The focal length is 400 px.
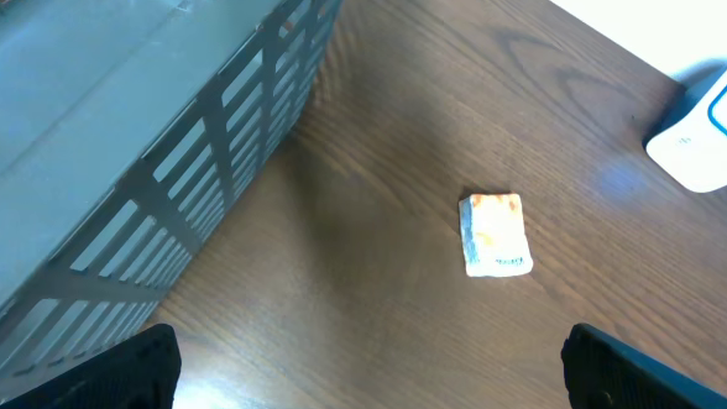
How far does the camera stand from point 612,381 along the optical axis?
0.07 meters

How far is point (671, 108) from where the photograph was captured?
1.622 ft

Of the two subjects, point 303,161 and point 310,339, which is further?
point 303,161

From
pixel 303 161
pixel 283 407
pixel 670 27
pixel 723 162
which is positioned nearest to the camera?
pixel 283 407

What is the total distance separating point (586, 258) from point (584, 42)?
27.9 cm

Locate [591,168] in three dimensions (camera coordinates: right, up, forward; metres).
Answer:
(0.254, 0.040, 0.443)

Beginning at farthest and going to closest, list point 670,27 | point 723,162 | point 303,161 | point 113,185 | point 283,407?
point 670,27 > point 723,162 > point 303,161 > point 283,407 > point 113,185

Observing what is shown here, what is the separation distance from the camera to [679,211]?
0.45m

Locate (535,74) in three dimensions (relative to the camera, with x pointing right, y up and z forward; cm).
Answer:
(20.2, 15.2, 46.7)

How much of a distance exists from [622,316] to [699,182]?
18.9 centimetres

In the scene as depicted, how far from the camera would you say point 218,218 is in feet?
1.00

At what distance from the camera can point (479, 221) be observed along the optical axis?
367mm

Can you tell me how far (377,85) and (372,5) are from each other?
0.10m

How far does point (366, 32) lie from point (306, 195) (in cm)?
19.9

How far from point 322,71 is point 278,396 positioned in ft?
1.00

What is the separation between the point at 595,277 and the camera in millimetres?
404

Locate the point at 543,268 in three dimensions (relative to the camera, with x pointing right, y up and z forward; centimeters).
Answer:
(17.9, -6.4, 39.6)

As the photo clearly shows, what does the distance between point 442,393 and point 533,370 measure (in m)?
0.09

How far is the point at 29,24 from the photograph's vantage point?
0.34 metres

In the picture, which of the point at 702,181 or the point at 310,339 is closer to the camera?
the point at 310,339

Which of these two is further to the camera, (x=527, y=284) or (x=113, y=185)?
(x=527, y=284)

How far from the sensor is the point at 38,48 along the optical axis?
1.111 feet

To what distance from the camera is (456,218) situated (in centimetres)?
39.3
